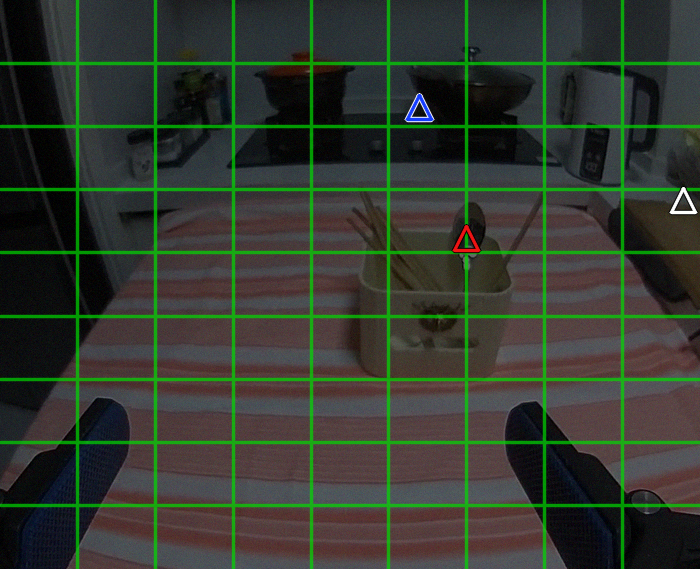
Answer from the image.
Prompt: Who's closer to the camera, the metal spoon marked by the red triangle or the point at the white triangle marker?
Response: the metal spoon marked by the red triangle

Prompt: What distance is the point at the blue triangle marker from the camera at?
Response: about 1312 millimeters

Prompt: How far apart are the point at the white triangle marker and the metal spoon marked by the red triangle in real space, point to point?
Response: about 675 millimeters

